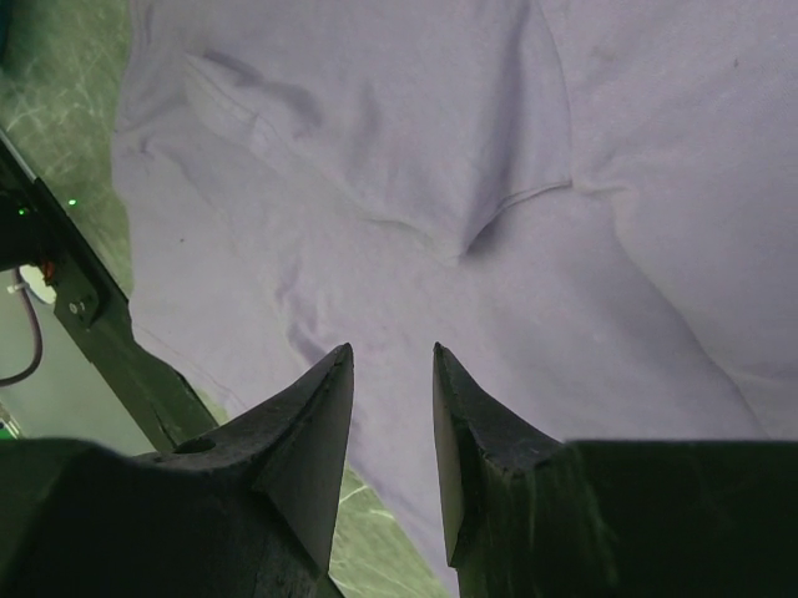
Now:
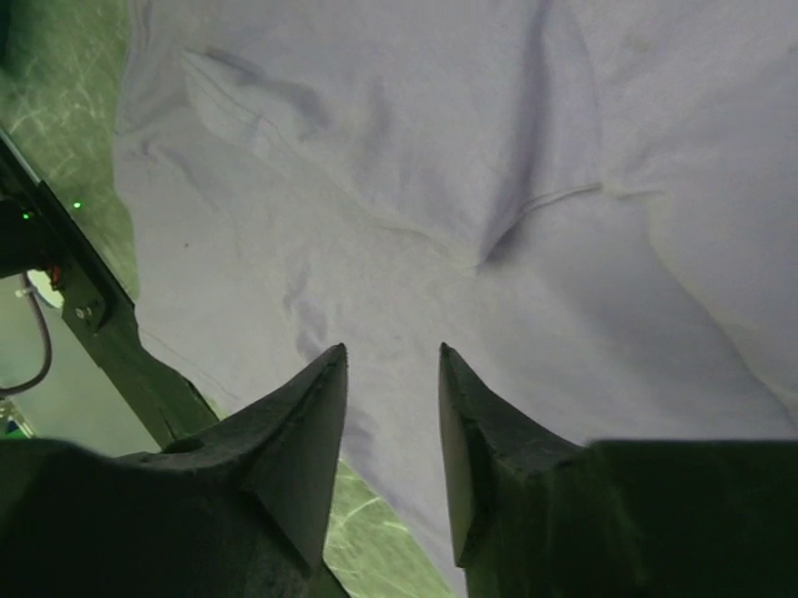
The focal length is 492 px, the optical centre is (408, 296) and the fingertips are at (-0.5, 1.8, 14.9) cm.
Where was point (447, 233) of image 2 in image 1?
[432, 225]
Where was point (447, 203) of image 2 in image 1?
[431, 197]
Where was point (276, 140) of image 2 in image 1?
[272, 137]
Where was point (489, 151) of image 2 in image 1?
[470, 148]
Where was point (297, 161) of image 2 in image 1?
[291, 158]
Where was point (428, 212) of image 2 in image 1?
[414, 206]
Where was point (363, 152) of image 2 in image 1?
[354, 149]
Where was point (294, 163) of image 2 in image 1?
[289, 160]
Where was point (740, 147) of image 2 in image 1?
[694, 149]
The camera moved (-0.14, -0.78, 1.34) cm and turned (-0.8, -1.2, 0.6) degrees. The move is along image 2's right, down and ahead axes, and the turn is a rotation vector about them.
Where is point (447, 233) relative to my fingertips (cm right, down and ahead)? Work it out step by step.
In image 1: (432, 225)
Lens distortion: small
Without the rotation = (432, 225) rotated by (0.8, 1.2, -0.6) degrees = (442, 218)
Shift in y = 218 - 233 = -15 px
Pixels from centre = 218 - 296 = -78 px
Depth = (focal length * move down - pixels from centre * move ahead) / shift = (492 * (-0.78) - (-78) * 1.34) / (-15) = (-383.76 - (-104.52)) / (-15) = -279.24 / (-15) = 18.6 cm
Right of the camera = (x - centre x) * depth / focal length = (447 - 408) * 18.6 / 492 = 1.5 cm
Down from the camera = (y - centre y) * depth / focal length = (233 - 296) * 18.6 / 492 = -2.4 cm
Offset = (right, down, depth) - fingertips = (1.5, -2.4, 18.6) - (-0.5, 1.8, 14.9) = (2.0, -4.2, 3.7) cm
Would closing now pinch that exact spot? no
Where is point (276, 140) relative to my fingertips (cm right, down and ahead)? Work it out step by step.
In image 1: (272, 137)
Lens distortion: small
Without the rotation = (272, 137) rotated by (0.8, 1.2, -0.6) degrees = (281, 132)
Shift in y = 132 - 140 = -8 px, too small to triangulate
Depth by eye: about 22.6 cm
Right of the camera = (x - centre x) * depth / focal length = (276 - 408) * 22.6 / 492 = -6.1 cm
Down from the camera = (y - centre y) * depth / focal length = (140 - 296) * 22.6 / 492 = -7.2 cm
Offset = (right, down, depth) - fingertips = (-6.1, -7.2, 22.6) - (-0.5, 1.8, 14.9) = (-5.6, -9.0, 7.7) cm
Would closing now pinch that exact spot? no
